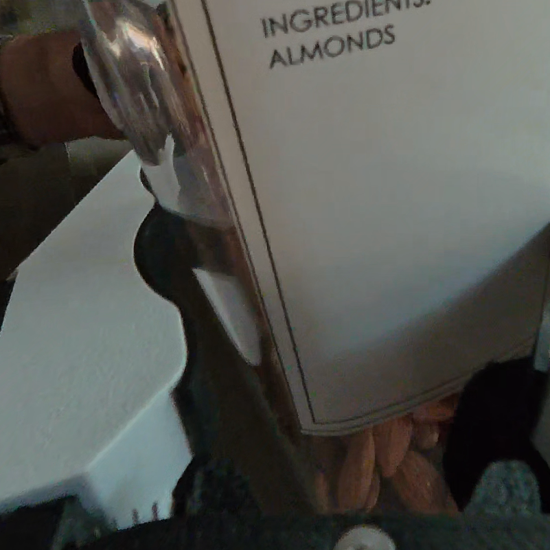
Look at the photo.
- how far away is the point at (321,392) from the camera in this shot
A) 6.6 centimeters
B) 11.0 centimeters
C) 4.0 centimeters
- B
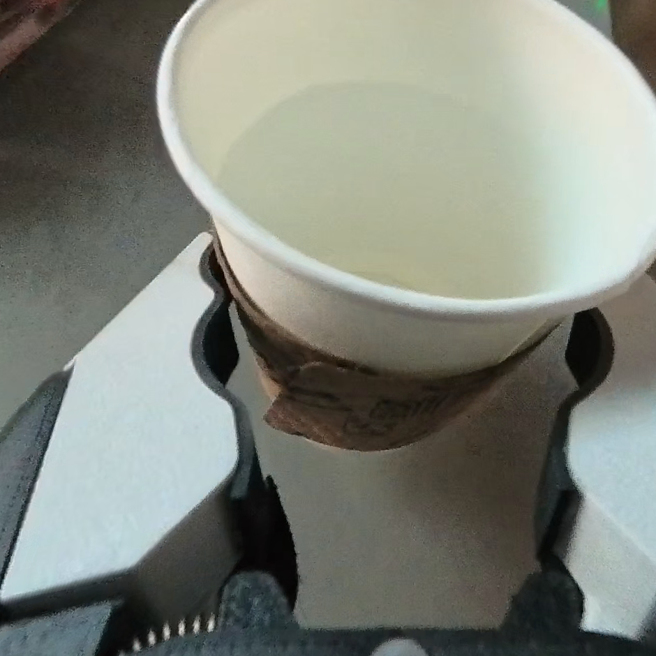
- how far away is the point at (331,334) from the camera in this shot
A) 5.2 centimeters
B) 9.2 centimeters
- B
